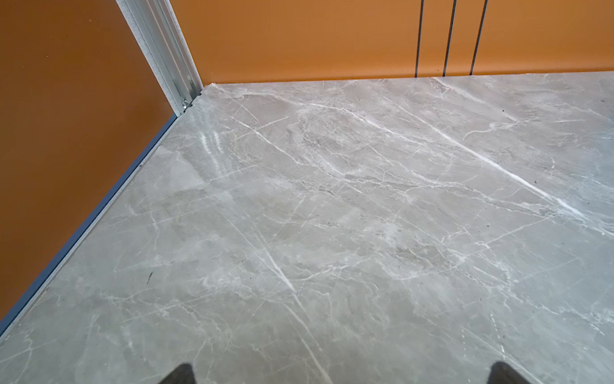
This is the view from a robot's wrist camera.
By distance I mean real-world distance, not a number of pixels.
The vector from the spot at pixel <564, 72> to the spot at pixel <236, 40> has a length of 0.45 m.
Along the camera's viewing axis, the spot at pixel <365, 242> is 0.22 m out.
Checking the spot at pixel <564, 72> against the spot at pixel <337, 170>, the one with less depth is the spot at pixel <337, 170>.
